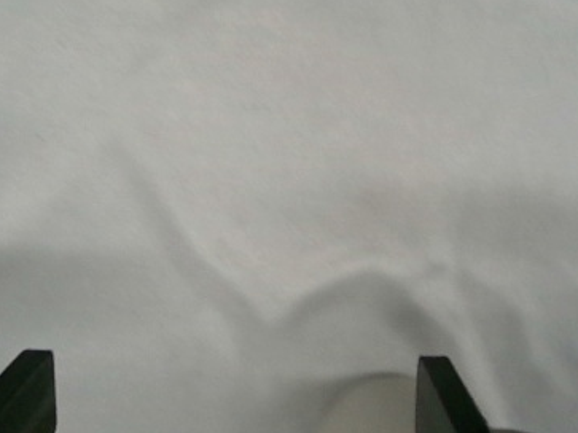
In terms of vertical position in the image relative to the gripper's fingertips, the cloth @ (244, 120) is further up.
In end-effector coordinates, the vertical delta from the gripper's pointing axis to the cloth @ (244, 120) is 6 centimeters up.
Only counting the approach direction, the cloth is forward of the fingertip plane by 15 centimeters.
